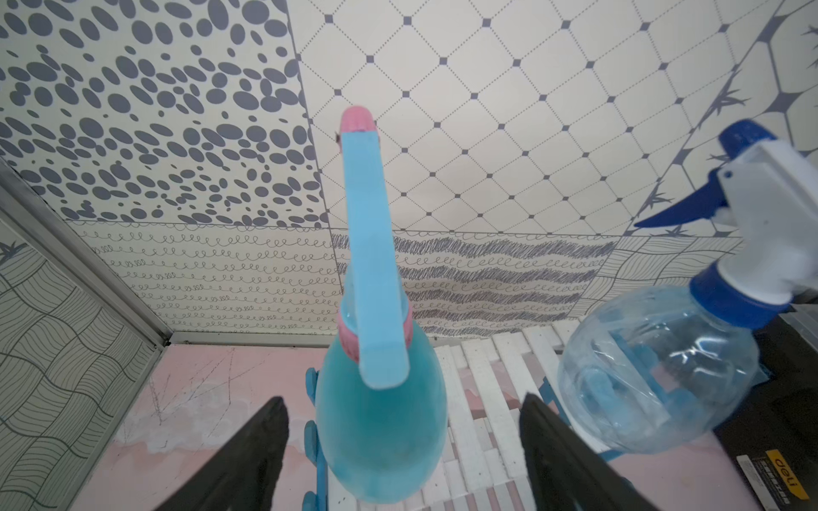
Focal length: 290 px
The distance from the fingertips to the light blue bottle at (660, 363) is 160 mm.
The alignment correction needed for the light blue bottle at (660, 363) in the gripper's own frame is 146 mm to the right and 39 mm down.
